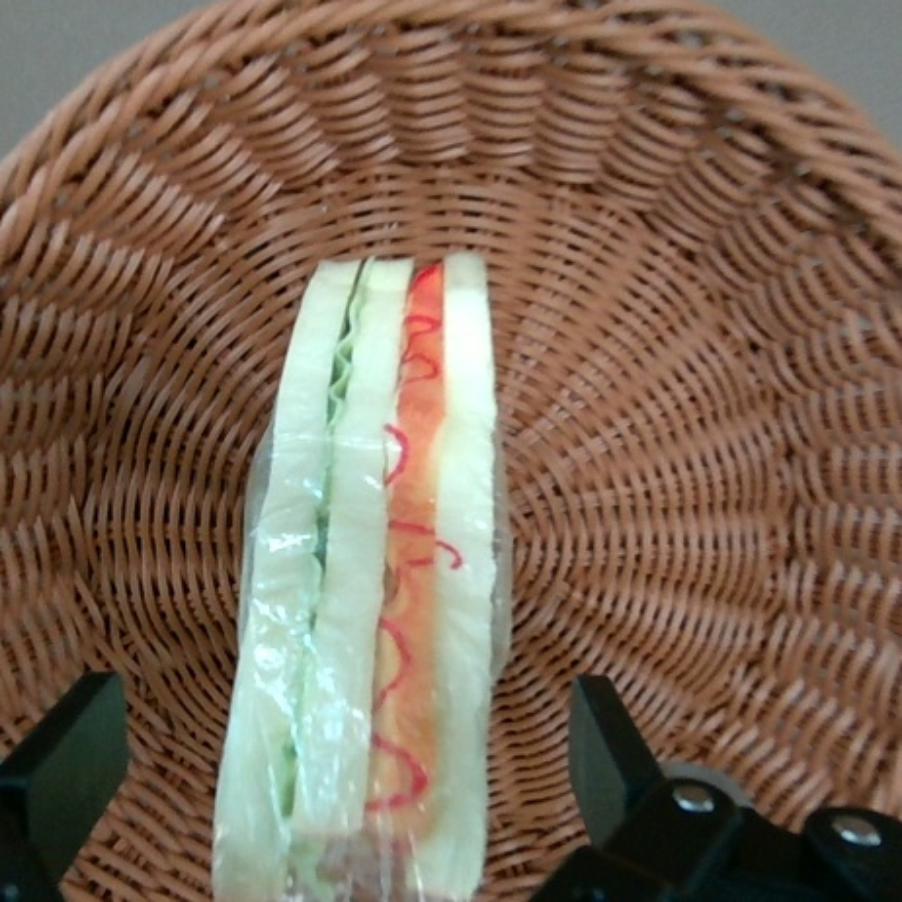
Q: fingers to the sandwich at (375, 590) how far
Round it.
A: approx 3 centimeters
